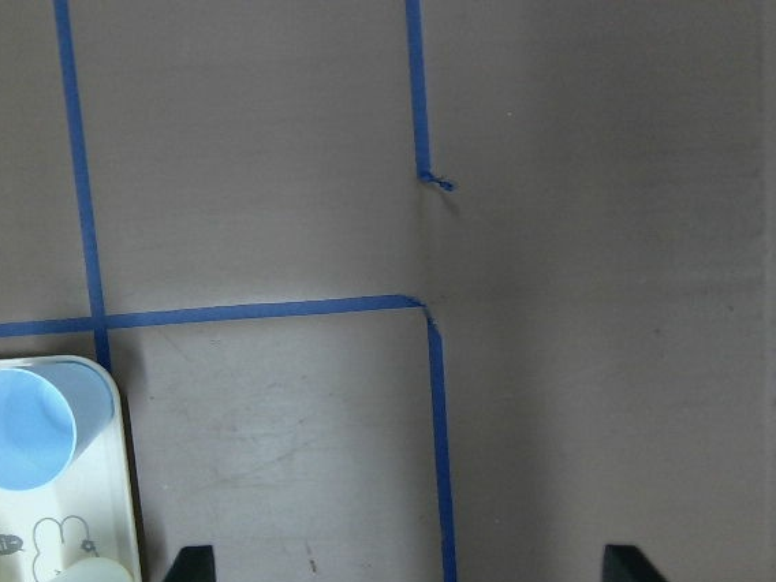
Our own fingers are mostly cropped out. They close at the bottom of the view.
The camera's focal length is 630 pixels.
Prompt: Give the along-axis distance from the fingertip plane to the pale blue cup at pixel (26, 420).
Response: 27.8 centimeters

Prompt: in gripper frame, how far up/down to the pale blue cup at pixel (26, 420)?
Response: down 3.7 centimeters

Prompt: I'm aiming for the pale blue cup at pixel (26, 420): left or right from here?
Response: left

